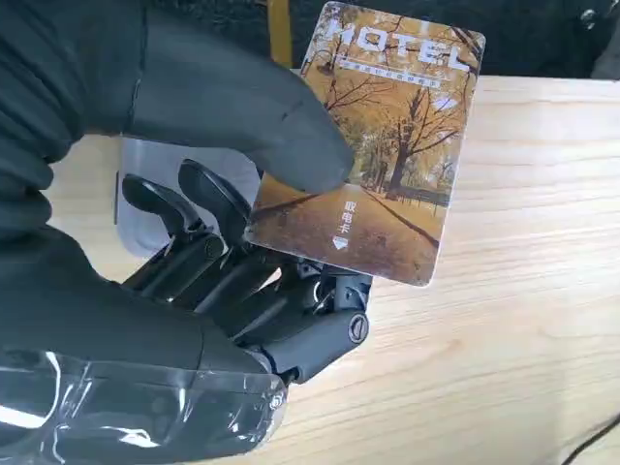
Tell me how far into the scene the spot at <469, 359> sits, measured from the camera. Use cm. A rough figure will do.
30 centimetres
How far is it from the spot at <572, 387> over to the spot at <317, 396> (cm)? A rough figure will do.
24 centimetres
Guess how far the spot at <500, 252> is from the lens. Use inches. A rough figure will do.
11 inches
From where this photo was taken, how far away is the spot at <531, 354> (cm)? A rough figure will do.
32 centimetres
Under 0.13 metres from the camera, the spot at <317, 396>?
no
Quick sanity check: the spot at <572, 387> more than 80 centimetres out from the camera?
no
